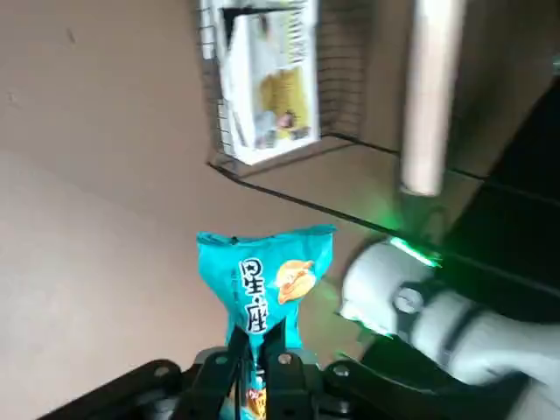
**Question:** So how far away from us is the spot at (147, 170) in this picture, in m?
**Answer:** 0.343

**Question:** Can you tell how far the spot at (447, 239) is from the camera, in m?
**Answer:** 0.789

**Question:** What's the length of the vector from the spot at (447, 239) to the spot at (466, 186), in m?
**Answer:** 0.130

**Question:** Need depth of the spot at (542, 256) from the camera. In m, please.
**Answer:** 0.708

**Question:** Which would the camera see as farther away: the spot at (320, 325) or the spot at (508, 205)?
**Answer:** spot at (508, 205)

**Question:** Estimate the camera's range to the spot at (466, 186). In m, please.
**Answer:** 0.745

